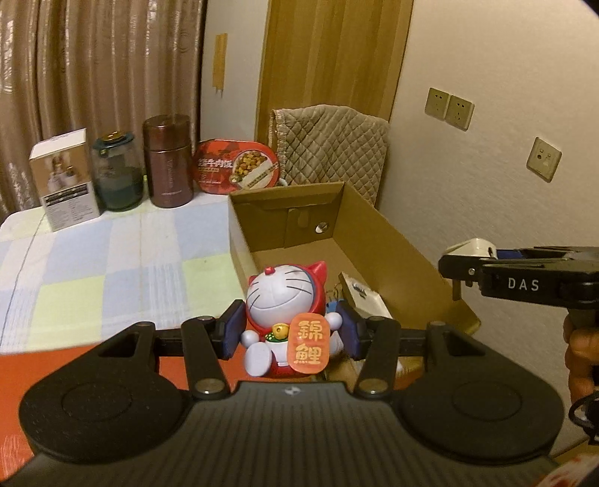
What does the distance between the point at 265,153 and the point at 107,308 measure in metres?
0.456

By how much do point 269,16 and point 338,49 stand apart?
0.746ft

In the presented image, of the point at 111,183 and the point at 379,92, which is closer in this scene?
the point at 111,183

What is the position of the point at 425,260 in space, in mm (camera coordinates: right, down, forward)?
(174, 29, 337)

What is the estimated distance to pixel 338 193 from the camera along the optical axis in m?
0.492

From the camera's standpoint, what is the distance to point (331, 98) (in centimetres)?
74.6

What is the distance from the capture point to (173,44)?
3.488 feet

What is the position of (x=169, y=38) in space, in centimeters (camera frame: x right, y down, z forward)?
(-60.5, -98.9, 102.6)

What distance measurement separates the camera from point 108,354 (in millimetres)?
69

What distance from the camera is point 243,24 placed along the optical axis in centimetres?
65.2

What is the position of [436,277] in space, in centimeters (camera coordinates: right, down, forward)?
(18.3, 4.9, 32.1)

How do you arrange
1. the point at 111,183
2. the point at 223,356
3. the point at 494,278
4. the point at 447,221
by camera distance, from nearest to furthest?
the point at 223,356
the point at 494,278
the point at 111,183
the point at 447,221

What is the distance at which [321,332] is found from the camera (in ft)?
0.398

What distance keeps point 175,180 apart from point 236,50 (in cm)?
51.5

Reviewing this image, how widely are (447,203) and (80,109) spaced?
1.638 meters

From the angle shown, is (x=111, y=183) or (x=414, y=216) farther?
(x=414, y=216)

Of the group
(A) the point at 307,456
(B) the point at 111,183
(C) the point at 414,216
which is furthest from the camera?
(C) the point at 414,216

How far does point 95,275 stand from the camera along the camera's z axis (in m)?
0.402

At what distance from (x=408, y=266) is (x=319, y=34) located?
2.089 feet

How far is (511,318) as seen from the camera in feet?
2.042

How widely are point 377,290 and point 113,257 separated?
1.561 ft

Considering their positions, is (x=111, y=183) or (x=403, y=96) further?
(x=403, y=96)

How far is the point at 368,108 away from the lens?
0.831 m
